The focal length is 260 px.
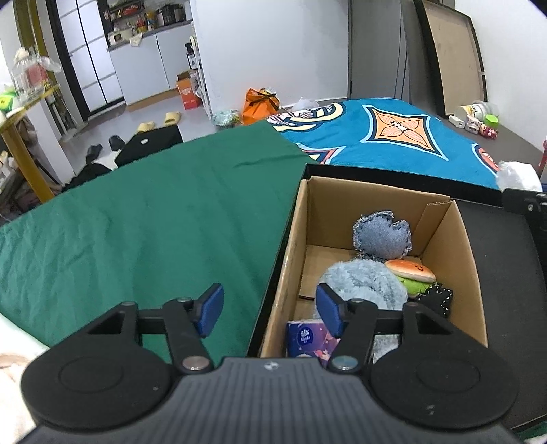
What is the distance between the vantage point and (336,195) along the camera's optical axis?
8.94 inches

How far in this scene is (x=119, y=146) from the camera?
152.5cm

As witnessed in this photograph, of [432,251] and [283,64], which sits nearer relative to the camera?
[432,251]

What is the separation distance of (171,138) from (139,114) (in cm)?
140.8

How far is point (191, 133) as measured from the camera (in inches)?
59.59

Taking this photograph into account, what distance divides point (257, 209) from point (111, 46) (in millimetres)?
2523

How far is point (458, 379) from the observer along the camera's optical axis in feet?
0.138

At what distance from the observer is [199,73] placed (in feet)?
4.539

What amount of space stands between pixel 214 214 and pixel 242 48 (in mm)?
1313

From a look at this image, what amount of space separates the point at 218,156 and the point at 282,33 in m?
1.217

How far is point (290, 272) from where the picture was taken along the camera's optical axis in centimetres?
17.1

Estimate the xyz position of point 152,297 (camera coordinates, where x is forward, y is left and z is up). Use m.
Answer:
(0.282, 0.146, -0.088)

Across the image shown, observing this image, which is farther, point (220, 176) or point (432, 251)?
point (220, 176)

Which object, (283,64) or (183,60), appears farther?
(183,60)

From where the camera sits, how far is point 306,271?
262 mm

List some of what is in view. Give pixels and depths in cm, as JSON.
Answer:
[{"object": "cardboard box", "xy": [364, 196], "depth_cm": 22.0}]

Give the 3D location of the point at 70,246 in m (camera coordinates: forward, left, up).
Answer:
(0.363, 0.370, -0.036)

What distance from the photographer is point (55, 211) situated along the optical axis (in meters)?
0.431
